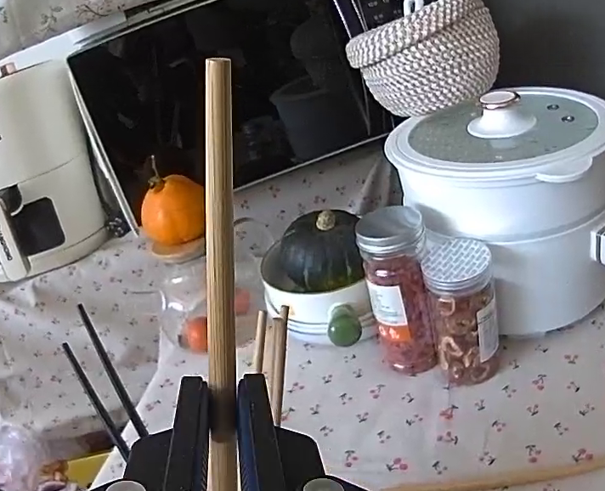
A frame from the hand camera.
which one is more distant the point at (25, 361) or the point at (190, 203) The point at (25, 361).
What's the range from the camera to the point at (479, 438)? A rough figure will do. 385 mm.
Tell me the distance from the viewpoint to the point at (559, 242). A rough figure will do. 398 mm.
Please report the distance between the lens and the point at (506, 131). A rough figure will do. 437 mm.
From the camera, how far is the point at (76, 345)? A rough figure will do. 709 mm.
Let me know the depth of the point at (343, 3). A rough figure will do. 607 mm.
